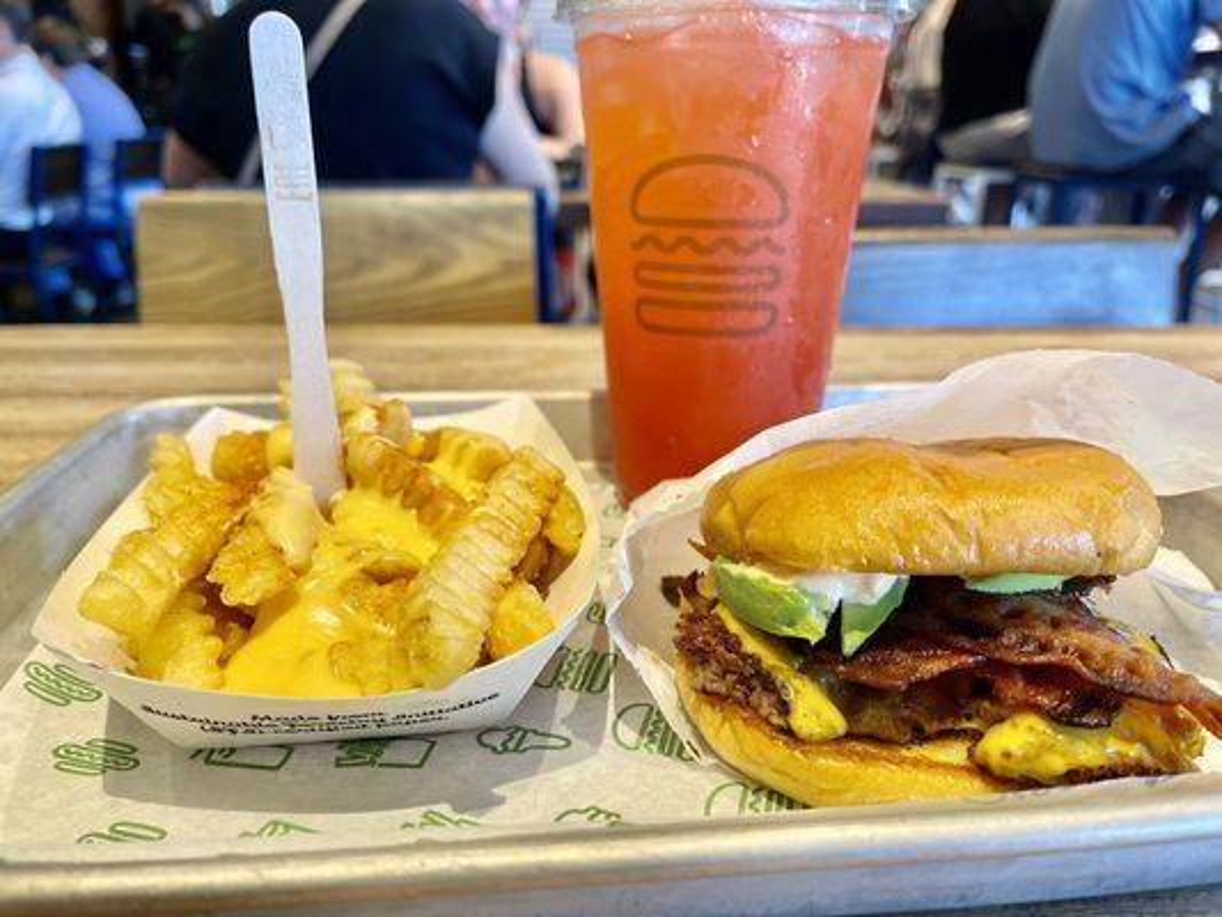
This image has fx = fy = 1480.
Estimate how far the top bun at <936, 510> lies from the paper food boat at <322, 714> in the physical scene.
(A) 10.1 cm
(B) 14.7 cm
(C) 7.0 cm
Answer: B
Estimate how far from the lens the bottom bun at <835, 759> is.
(A) 142.6 cm
(B) 33.6 cm
(C) 69.2 cm
Answer: B
How far does the top bun at <936, 510> lie from the point of view of this shot?
(A) 34.1 cm
(B) 65.1 cm
Answer: A
Give me the depth of the paper food boat at <322, 714>.
(A) 16.7 cm
(B) 65.6 cm
(C) 33.1 cm
Answer: C
the depth at pixel <858, 56>?
(A) 41.4 cm
(B) 12.0 cm
(C) 76.8 cm
(D) 22.3 cm
Answer: A
what is distance of pixel <945, 645> to the camera
(A) 35.3 cm
(B) 17.6 cm
Answer: A
Measure how far pixel <420, 776> and the bottom bun at <835, 759> are from each other.
(A) 17.1 cm
(B) 9.5 cm
Answer: B
